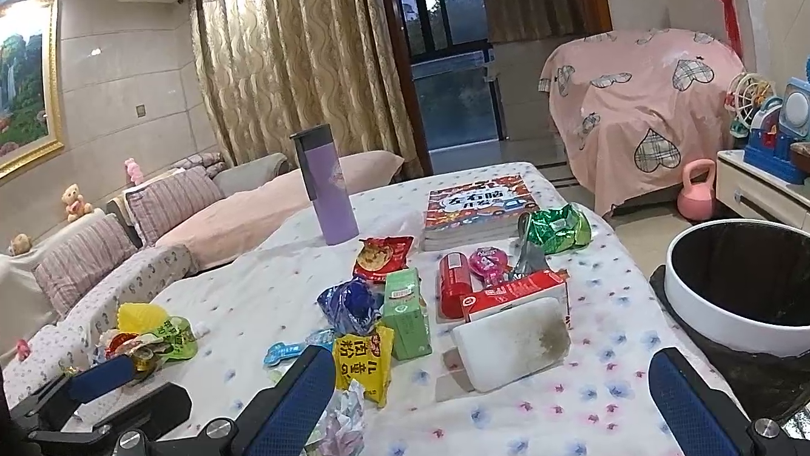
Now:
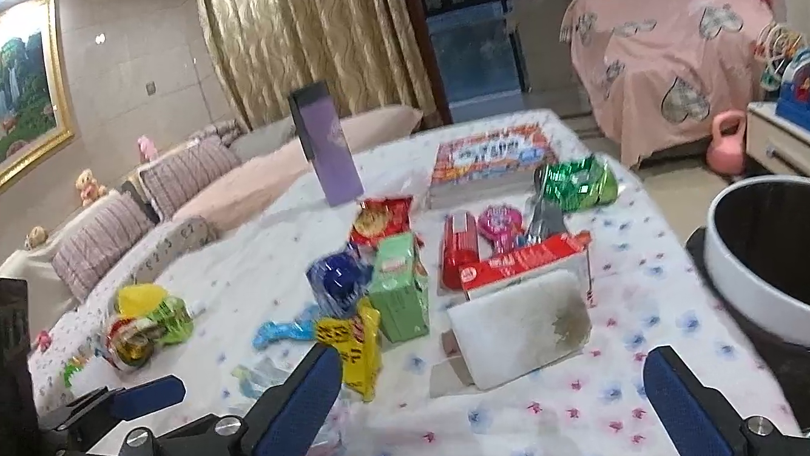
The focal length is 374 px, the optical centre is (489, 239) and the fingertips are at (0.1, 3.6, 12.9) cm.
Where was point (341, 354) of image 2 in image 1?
[356, 365]
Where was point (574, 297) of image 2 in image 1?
[557, 319]
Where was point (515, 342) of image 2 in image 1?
[509, 353]
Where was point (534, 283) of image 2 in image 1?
[524, 308]
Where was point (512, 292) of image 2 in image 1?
[506, 315]
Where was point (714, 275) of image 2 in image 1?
[672, 302]
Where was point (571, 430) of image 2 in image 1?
[557, 422]
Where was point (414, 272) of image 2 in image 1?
[419, 302]
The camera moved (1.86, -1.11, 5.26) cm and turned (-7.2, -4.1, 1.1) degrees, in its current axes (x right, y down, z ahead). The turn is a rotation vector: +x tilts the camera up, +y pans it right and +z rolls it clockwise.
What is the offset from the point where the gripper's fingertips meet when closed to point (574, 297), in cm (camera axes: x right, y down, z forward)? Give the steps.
Match in image 1: (557, 319)
Lens distortion: small
Corrected for the turn = (557, 319) rotated by (7.2, 4.1, -1.1) degrees = (585, 270)
Parallax in y = 270 - 297 = -27 px
Pixels from centre = 270 - 239 = 31 px
Depth = (focal length · move down - pixels from centre · move ahead) / parallax = (374 · (-1.11) - 31 · 5.26) / (-27) = (-415.14 - 163.06) / (-27) = -578.2 / (-27) = 21.4 cm
Right of the camera ≈ 5.0 cm
Down from the camera ≈ 3.4 cm
From the fingertips = (right, down, depth) - fingertips = (5.0, 3.4, 21.4) - (0.1, 3.6, 12.9) = (4.9, -0.2, 8.5) cm
Between the fingers? no
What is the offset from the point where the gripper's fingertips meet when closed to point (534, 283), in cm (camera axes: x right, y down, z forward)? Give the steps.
Match in image 1: (524, 308)
Lens distortion: small
Corrected for the turn = (524, 308) rotated by (7.2, 4.1, -1.1) degrees = (551, 260)
Parallax in y = 260 - 283 = -23 px
Pixels from centre = 260 - 239 = 21 px
Depth = (focal length · move down - pixels from centre · move ahead) / parallax = (374 · (-1.11) - 21 · 5.26) / (-23) = (-415.14 - 110.46) / (-23) = -525.6 / (-23) = 22.9 cm
Right of the camera = (x - centre x) · depth / focal length = (534 - 489) · 22.9 / 374 = 2.8 cm
Down from the camera = (y - centre y) · depth / focal length = (283 - 239) · 22.9 / 374 = 2.7 cm
From the fingertips = (right, down, depth) - fingertips = (2.8, 2.7, 22.9) - (0.1, 3.6, 12.9) = (2.7, -0.9, 10.0) cm
Between the fingers? no
